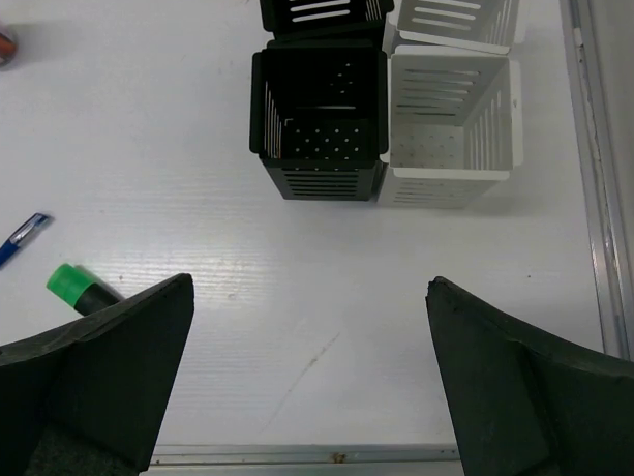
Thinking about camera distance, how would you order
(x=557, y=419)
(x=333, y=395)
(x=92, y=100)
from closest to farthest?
(x=557, y=419), (x=333, y=395), (x=92, y=100)

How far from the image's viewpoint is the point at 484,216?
339mm

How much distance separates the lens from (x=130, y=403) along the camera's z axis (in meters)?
0.104

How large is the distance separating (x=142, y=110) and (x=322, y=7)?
7.35 inches

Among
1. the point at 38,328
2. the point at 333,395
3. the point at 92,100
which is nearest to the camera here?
the point at 333,395

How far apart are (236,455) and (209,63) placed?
344mm

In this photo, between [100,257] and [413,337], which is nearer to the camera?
[413,337]

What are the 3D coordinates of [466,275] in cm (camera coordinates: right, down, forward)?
(12.4, 3.1, 33.3)

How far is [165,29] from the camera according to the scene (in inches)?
15.14

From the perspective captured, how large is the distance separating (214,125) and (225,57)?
6.8 centimetres

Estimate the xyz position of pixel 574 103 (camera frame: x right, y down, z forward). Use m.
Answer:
(0.226, -0.118, 0.347)

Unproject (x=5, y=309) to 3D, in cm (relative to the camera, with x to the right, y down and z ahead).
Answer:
(-27.2, 6.3, 35.7)

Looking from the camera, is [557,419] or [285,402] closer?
[557,419]

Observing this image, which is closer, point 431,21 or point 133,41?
point 431,21

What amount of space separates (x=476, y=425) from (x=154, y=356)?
3.50 inches

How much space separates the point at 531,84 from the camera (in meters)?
0.352

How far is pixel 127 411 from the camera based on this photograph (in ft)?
0.338

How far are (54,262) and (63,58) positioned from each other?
0.644 feet

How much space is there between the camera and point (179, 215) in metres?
0.358

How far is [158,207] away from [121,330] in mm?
281

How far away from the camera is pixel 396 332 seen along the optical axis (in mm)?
331

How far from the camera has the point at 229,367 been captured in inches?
13.26

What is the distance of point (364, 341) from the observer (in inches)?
13.06
